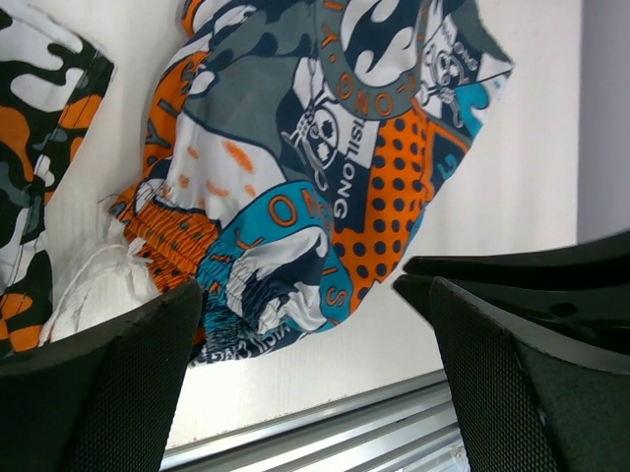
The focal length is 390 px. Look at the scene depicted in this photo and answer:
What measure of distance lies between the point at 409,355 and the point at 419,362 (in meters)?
0.02

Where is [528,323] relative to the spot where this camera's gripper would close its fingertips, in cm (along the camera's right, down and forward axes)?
(5.5, 0.4, -5.4)

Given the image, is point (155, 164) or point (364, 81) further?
point (364, 81)

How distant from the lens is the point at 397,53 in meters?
0.33

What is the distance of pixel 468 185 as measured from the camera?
465 millimetres

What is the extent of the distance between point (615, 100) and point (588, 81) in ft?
0.21

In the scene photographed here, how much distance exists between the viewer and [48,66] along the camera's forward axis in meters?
0.20

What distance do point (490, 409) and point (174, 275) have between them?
202mm

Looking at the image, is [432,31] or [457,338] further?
[432,31]

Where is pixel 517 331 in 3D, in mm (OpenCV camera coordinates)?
(47, 22, 88)

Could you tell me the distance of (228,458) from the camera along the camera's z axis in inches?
11.18

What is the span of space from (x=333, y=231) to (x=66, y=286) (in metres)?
0.19

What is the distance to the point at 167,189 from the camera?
22.0 centimetres

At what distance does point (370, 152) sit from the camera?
1.096 ft

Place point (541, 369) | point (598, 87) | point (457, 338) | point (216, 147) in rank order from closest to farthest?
1. point (541, 369)
2. point (457, 338)
3. point (216, 147)
4. point (598, 87)

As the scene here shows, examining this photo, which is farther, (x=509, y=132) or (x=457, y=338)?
(x=509, y=132)

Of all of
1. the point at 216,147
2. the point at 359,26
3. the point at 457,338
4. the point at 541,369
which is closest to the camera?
the point at 541,369

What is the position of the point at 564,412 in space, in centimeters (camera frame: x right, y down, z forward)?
(4.3, 3.1, 6.6)

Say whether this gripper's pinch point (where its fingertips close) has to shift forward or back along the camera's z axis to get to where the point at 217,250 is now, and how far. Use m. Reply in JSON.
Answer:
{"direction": "forward", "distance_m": 0.075}

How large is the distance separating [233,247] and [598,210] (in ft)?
2.38

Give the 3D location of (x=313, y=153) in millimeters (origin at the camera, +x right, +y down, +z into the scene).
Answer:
(-2, -63, 292)

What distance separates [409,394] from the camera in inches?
16.05

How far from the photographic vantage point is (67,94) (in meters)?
0.21

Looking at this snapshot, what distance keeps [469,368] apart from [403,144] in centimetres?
27.5

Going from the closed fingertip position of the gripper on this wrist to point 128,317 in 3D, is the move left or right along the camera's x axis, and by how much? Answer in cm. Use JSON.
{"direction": "left", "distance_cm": 4.8}

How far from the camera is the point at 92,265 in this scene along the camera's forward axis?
229mm

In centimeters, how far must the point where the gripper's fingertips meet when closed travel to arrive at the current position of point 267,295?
10.1
